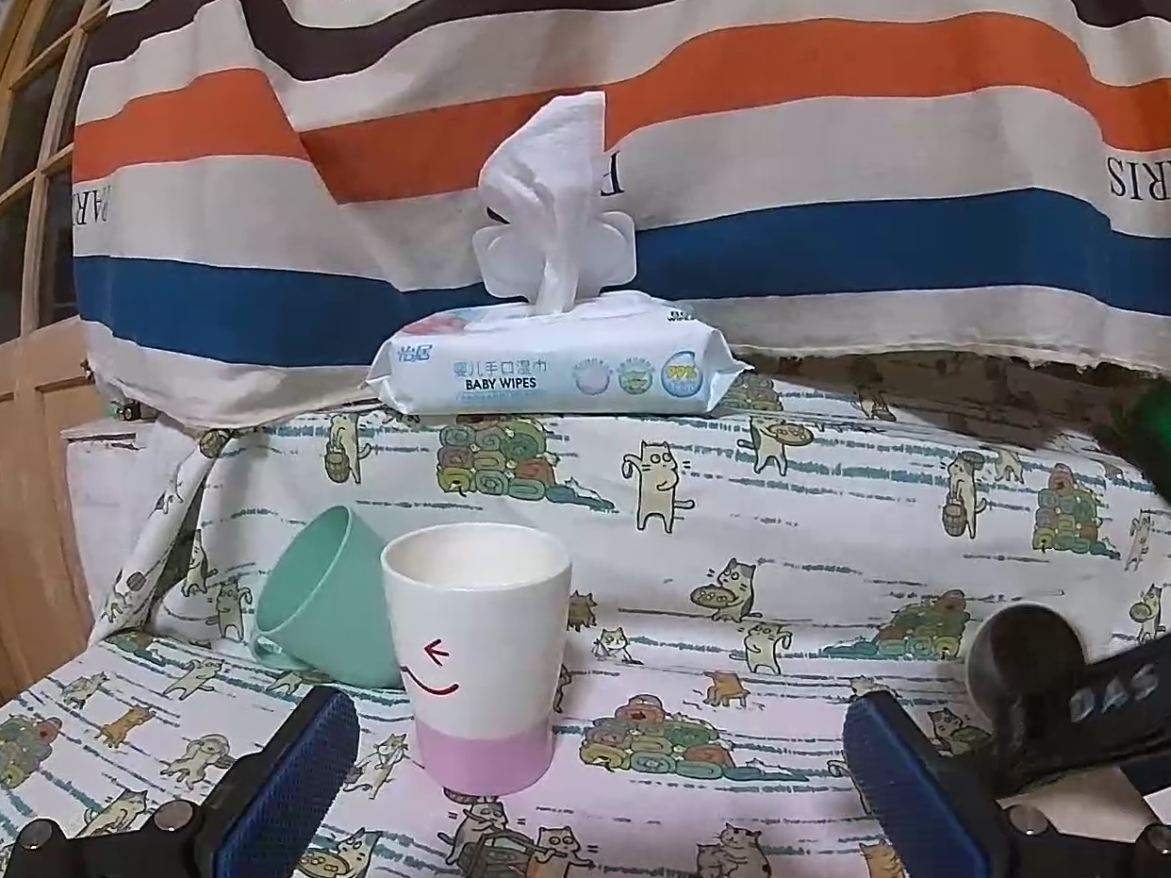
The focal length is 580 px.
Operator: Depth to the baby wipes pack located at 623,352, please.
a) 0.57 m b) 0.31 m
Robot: b
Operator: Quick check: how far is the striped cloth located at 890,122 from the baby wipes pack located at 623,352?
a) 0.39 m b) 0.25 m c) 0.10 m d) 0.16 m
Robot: b
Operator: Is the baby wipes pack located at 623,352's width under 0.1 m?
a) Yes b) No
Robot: a
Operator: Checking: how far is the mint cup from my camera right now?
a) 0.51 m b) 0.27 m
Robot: b
